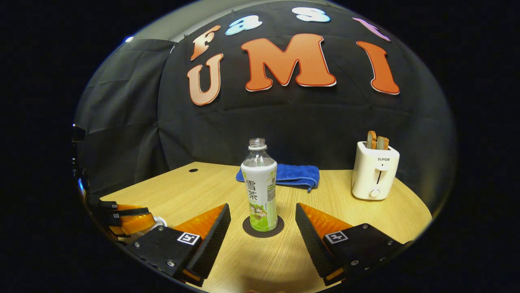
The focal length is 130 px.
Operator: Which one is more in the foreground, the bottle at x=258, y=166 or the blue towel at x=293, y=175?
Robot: bottle
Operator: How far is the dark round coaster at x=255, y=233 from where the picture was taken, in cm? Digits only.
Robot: 21.9
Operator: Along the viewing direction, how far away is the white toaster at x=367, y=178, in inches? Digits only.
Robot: 9.8
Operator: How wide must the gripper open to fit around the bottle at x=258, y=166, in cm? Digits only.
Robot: 4.6
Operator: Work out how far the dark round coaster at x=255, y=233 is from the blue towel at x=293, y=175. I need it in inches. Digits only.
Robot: 9.9
